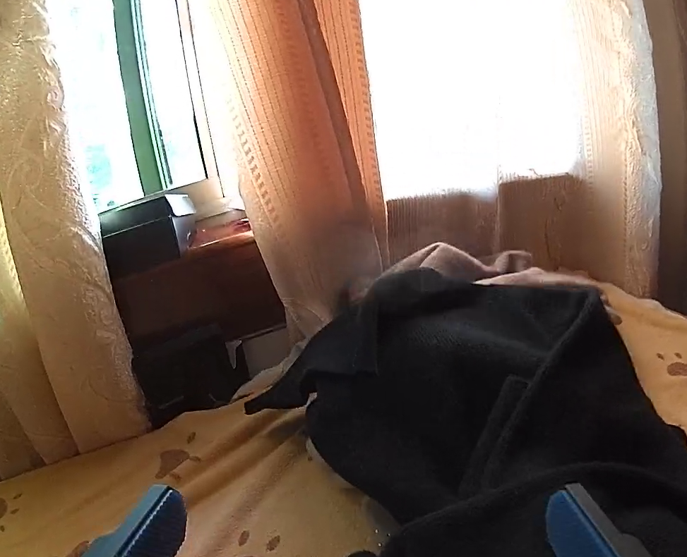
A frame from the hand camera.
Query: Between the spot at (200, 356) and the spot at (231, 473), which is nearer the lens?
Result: The spot at (231, 473) is in front.
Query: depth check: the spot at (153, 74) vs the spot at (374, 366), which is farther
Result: The spot at (153, 74) is the more distant one.
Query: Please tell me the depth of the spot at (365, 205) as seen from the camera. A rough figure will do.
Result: 18 inches.
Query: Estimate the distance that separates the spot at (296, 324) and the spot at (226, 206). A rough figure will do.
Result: About 7 inches, straight-line.
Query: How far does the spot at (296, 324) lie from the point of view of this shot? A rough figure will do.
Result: Around 18 inches.
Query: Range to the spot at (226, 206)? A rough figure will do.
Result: I'd say 20 inches.
